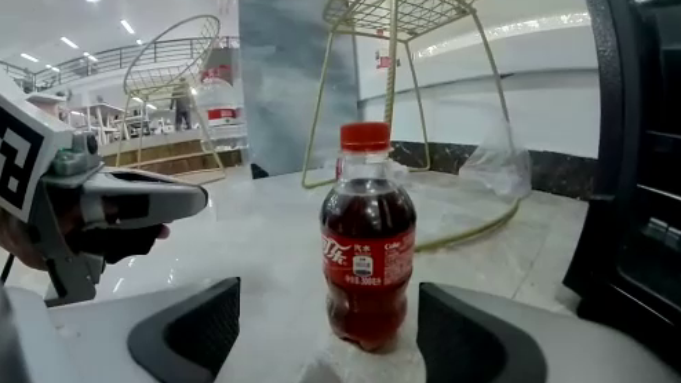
Prompt: Estimate the bottle at (x=367, y=214)'s real width, not how big it looks in the image. Tell me briefly.
Response: Looks like 2.0 in.

